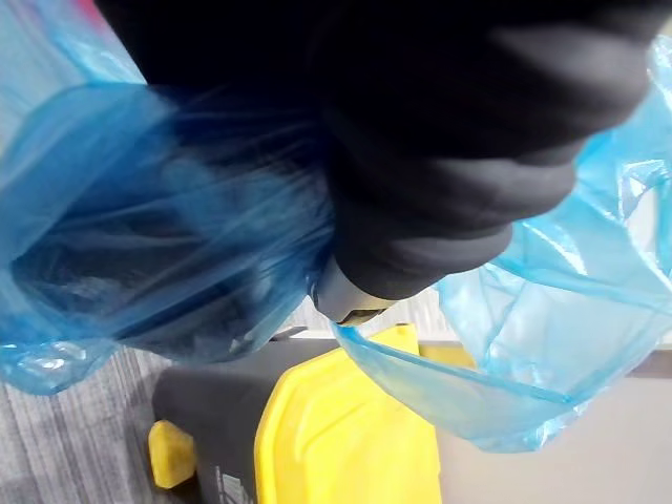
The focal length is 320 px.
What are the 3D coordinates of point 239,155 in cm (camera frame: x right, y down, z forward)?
(-2.8, -2.9, 8.6)

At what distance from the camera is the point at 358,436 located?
0.360 metres

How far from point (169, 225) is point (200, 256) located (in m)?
0.013

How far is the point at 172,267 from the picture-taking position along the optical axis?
10.4 cm

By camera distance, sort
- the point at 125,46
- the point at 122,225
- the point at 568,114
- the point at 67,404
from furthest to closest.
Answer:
the point at 67,404, the point at 122,225, the point at 125,46, the point at 568,114

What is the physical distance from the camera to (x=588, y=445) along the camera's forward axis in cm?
40.8

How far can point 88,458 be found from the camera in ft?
1.633

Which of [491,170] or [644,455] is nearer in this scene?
[491,170]

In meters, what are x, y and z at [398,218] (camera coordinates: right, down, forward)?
(0.012, -0.009, 0.068)

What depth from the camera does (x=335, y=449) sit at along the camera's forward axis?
33.2 cm

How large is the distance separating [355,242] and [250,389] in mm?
335

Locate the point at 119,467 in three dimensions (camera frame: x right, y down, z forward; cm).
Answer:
(-37.7, 34.7, 52.7)

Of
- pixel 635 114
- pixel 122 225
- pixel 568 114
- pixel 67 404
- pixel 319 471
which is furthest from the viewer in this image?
pixel 67 404

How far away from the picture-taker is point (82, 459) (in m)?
0.492

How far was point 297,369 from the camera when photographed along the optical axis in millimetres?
336

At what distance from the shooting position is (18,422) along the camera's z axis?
17.37 inches

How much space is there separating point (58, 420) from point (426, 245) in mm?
655

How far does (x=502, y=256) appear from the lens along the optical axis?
0.405ft

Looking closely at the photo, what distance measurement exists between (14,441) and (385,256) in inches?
25.60

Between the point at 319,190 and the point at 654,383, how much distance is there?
479mm

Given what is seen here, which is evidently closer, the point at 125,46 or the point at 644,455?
the point at 125,46

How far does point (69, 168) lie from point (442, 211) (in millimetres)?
115

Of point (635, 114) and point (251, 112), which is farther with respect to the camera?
point (635, 114)
